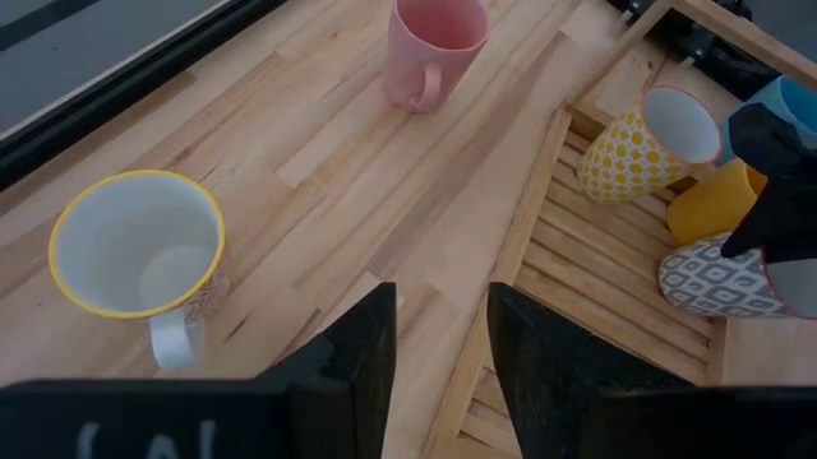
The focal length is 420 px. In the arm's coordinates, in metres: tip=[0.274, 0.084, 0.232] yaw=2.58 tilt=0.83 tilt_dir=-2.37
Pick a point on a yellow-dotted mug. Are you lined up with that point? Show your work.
Yellow-dotted mug: at (640, 145)
Where the gripper would land if lowered vertically: (348, 390)
Offset right in the picture ≈ 0.229 m
Offset up in the picture ≈ 0.194 m
Picture right, in the arm's axes = (cos(yaw), sin(yaw)) = (cos(2.58), sin(2.58)) = (-0.846, 0.533)
Picture up, in the arm's axes = (-sin(yaw), cos(yaw)) = (-0.533, -0.846)
Move = offset right * picture right + offset up * picture up = 0.229 * (-0.846, 0.533) + 0.194 * (-0.533, -0.846) = (-0.297, -0.042) m
Target = tip + move = (0.274, 0.084) + (-0.297, -0.042) = (-0.023, 0.042) m
Distance to move = sqrt((-0.297)^2 + (-0.042)^2) = 0.300 m
Lined up (within 0.02 m)? 0.300 >= 0.02, so no
